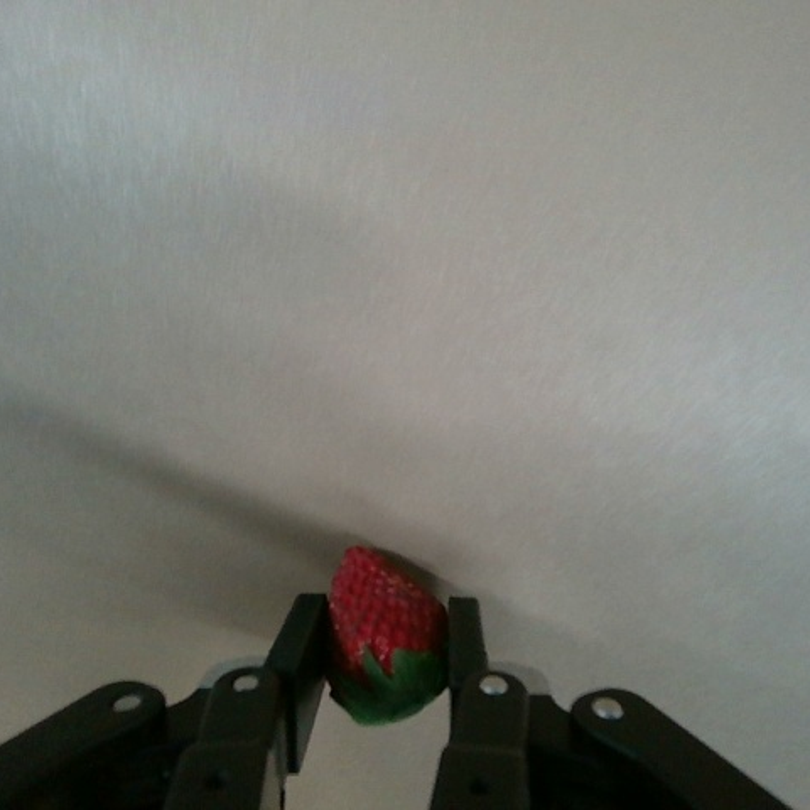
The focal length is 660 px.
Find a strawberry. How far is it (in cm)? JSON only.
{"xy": [390, 625], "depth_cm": 14.3}
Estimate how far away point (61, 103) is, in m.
0.15
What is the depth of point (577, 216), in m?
0.15
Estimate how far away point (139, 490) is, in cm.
15.7
